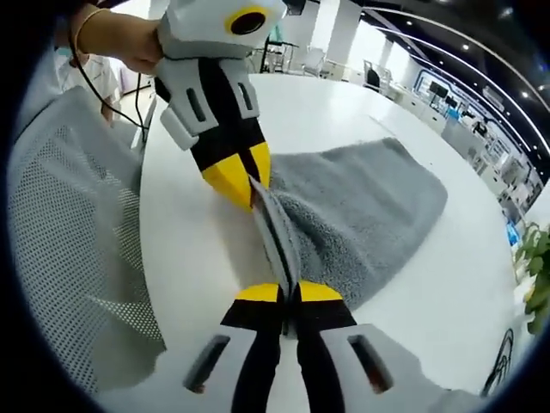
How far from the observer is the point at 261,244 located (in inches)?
6.19

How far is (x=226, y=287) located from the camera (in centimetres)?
12.7

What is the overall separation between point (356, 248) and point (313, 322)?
0.323ft

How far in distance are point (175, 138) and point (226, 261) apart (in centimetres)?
10.3

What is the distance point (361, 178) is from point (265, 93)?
37.0 cm

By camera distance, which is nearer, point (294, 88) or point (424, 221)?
point (424, 221)

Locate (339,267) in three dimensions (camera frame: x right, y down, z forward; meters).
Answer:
(0.045, 0.053, 0.135)

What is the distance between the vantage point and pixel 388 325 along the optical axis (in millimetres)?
117

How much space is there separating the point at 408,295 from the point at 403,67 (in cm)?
736.6

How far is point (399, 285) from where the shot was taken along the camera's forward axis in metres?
0.145

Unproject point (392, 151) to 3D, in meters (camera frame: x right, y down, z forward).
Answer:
(0.206, -0.095, 0.296)

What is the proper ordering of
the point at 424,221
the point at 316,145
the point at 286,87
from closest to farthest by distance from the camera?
1. the point at 424,221
2. the point at 316,145
3. the point at 286,87

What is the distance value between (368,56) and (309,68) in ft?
9.271

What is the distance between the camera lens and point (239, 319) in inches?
2.53

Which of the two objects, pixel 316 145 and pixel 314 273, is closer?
pixel 314 273

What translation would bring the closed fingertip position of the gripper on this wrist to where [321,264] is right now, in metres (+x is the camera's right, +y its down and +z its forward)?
(0.018, -0.005, 0.008)

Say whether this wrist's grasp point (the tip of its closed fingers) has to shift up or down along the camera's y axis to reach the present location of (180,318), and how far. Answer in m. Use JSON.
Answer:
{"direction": "down", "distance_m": 0.036}

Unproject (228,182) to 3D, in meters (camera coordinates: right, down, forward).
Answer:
(-0.038, -0.012, 0.118)

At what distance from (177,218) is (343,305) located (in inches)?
6.34

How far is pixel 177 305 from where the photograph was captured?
4.23 inches

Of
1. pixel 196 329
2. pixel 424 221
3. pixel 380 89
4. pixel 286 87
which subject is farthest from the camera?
pixel 380 89

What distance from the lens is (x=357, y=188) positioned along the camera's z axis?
209 millimetres

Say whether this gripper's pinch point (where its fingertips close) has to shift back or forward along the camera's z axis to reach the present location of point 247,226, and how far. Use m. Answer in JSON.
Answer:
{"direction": "forward", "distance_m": 0.039}

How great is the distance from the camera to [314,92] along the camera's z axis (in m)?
0.518

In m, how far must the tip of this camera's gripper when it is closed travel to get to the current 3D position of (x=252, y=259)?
0.044

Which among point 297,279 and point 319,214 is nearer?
point 297,279

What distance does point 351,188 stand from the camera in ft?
0.673
